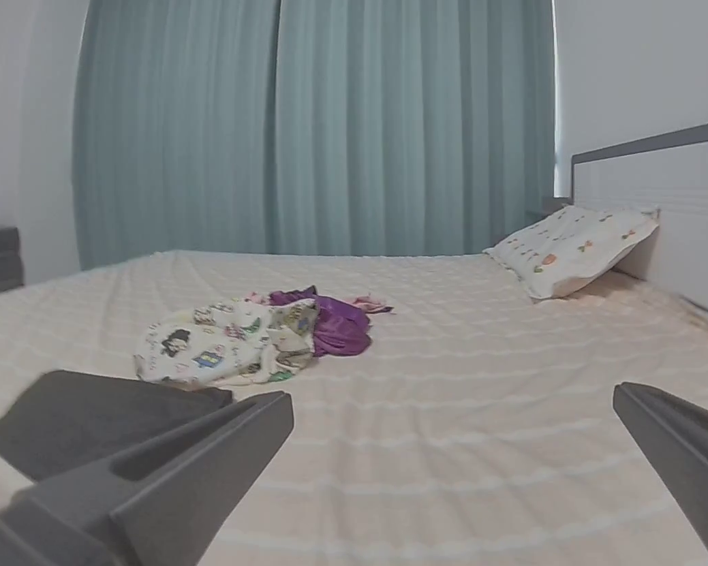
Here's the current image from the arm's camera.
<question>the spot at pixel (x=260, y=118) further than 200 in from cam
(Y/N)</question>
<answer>N</answer>
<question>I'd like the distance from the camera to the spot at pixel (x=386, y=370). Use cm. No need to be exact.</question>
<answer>60 cm</answer>
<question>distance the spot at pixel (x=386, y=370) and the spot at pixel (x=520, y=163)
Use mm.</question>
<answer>1547 mm</answer>
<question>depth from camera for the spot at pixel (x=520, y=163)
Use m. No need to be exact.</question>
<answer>1.66 m</answer>
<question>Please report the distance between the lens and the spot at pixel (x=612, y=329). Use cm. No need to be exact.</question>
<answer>61 cm</answer>
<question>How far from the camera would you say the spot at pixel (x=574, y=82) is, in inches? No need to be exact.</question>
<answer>48 in</answer>
